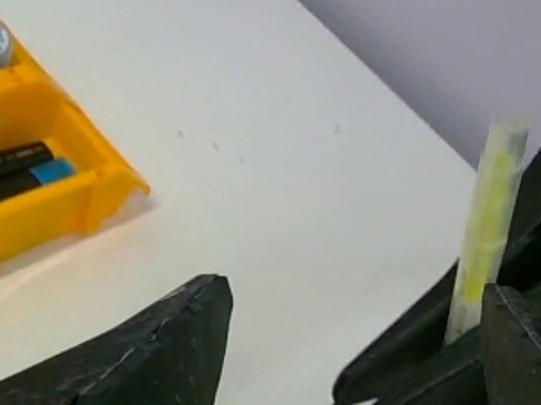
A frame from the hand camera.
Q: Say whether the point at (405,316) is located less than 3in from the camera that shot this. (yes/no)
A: no
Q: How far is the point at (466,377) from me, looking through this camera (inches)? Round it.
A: approx. 7in
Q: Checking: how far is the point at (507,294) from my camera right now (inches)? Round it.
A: approx. 5in
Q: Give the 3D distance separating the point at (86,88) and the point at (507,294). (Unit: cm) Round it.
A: approx. 65cm
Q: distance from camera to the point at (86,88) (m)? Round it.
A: approx. 0.73m
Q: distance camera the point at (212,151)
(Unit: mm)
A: approx. 722mm
